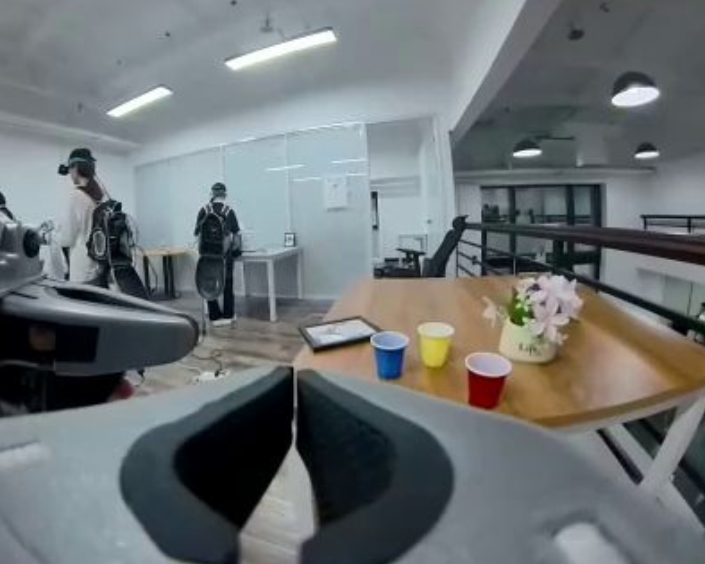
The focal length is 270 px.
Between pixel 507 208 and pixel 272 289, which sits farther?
pixel 507 208

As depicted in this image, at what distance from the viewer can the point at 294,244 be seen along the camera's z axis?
3.63 m

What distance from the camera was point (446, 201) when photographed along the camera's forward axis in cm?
333.9

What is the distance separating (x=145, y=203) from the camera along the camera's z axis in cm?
388.9

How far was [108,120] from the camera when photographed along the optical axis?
3044mm

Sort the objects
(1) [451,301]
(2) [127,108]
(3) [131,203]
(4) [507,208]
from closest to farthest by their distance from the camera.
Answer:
1. (1) [451,301]
2. (2) [127,108]
3. (3) [131,203]
4. (4) [507,208]

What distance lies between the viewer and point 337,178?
3421 mm

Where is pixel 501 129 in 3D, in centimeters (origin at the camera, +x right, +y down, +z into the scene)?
(349.0, -319.7, 526.5)

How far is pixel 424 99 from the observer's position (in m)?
3.06

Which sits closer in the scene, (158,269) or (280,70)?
(280,70)

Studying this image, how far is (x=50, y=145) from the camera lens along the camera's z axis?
2271 mm

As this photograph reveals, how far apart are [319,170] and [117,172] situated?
157.22 inches

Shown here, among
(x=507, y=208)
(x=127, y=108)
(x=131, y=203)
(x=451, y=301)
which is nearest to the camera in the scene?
(x=451, y=301)

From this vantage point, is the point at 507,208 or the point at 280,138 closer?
the point at 280,138

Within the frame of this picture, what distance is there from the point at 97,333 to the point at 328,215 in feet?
11.72

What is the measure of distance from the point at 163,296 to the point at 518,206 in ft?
25.34

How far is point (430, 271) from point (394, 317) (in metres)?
2.26

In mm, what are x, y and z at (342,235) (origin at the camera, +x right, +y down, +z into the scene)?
(-121, -617, 3577)

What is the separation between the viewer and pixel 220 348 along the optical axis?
7.382ft

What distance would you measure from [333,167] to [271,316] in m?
2.09

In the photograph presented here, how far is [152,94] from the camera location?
88.80 inches

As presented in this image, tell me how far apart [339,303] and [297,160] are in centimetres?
302.6

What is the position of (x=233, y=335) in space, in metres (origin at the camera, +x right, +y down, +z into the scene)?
(-1.165, 0.571, 2.535)
